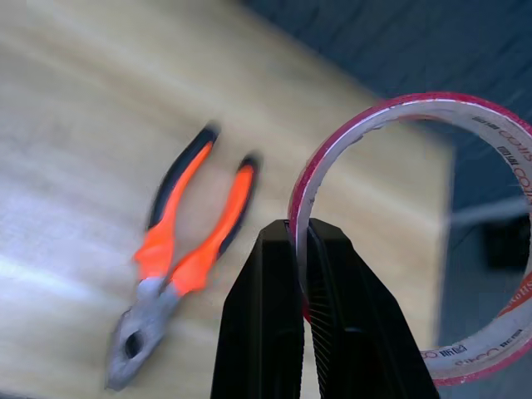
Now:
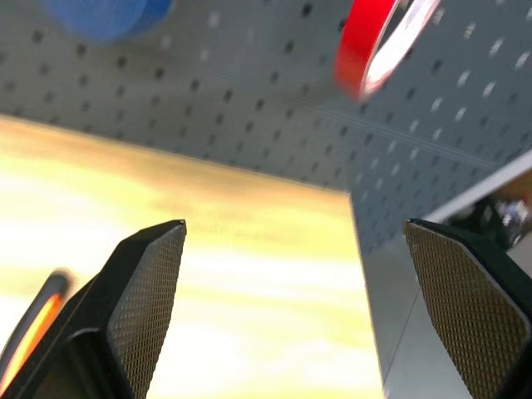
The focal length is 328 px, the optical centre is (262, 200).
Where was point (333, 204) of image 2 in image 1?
[423, 172]
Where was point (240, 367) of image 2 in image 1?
hidden
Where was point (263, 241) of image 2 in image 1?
[360, 181]
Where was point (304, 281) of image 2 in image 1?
[384, 229]
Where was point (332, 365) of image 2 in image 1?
hidden
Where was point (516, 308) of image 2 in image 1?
on the gripper
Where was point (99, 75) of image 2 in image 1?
out of view
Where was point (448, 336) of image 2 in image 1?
on the gripper
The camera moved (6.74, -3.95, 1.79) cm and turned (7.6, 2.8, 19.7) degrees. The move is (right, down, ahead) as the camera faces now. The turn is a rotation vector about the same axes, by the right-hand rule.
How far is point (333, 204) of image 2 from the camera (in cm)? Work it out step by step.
Same point in image 1: (423, 172)
Lens distortion: small
Corrected for the turn = (423, 172) rotated by (-7.6, -2.8, -19.7) degrees = (391, 167)
Parallax in x = 391 − 333 = 58 px
Pixels from centre = 391 − 262 = 129 px
Depth = (focal length × move right − pixels from centre × move ahead) ÷ parallax = (328 × 6.74 − 129 × 1.79) ÷ 58 = (2210.72 − 230.91) ÷ 58 = 1979.81 ÷ 58 = 34.1 cm
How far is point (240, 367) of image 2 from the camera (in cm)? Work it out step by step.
Same point in image 1: hidden, so can't triangulate
Depth by eye ≈ 21.8 cm
